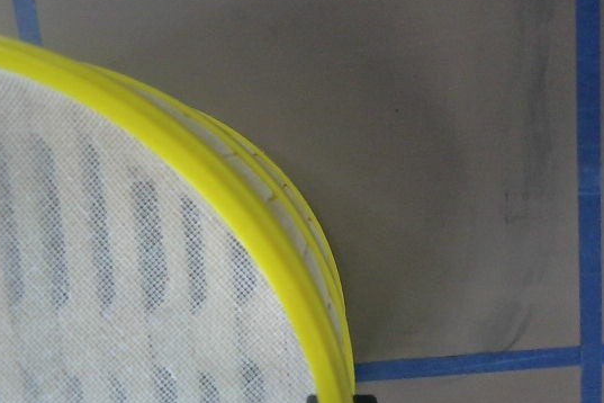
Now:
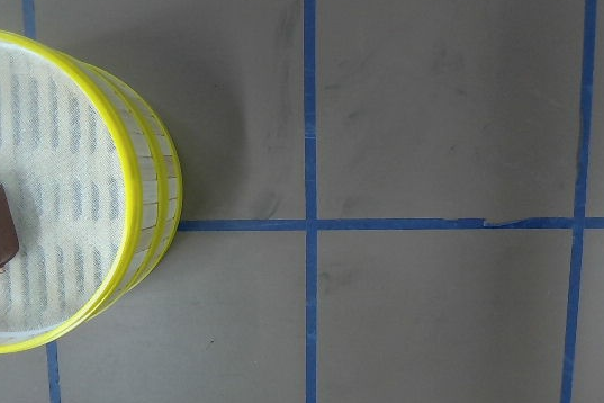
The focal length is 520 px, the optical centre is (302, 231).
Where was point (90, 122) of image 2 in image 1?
[189, 239]
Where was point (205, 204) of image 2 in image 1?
[385, 331]
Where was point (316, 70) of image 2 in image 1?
[602, 58]
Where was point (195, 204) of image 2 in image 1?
[366, 332]
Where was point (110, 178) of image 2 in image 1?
[250, 367]
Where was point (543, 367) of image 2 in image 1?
out of view
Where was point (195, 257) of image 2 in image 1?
out of view
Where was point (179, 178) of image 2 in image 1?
[341, 294]
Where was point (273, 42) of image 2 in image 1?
[514, 8]
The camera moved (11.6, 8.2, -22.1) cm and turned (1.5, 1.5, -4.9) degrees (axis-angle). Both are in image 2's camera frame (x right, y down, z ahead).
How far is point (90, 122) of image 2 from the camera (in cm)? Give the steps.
In image 1: (189, 239)
Lens distortion: small
With the camera's turn undone = (189, 239) rotated by (-1.5, -1.5, 4.9) degrees = (174, 242)
Shift in y = 242 - 122 = 120 px
Pixels from centre = 242 - 231 = 11 px
Depth = (focal length × move down - pixels from centre × move ahead) / shift = (520 × 8.2 - 11 × (-22.1)) / 120 = (4264 - (-243.1)) / 120 = 4507.1 / 120 = 37.6 cm
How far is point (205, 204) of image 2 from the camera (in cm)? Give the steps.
In image 1: (385, 331)
Lens distortion: small
With the camera's turn undone = (385, 331) rotated by (-1.5, -1.5, 4.9) degrees = (362, 351)
Shift in x = 362 - 205 = 157 px
Pixels from centre = 362 - 302 = 60 px
Depth = (focal length × move right - pixels from centre × move ahead) / shift = (520 × 11.6 - 60 × (-22.1)) / 157 = (6032 - (-1326)) / 157 = 7358 / 157 = 46.9 cm
